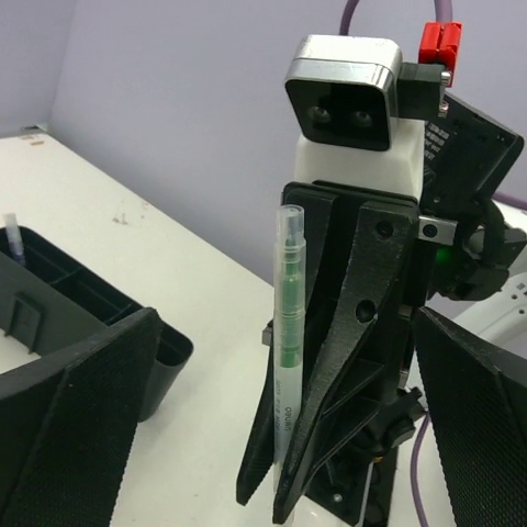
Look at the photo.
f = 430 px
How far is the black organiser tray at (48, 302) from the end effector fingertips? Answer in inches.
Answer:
roughly 14.7 inches
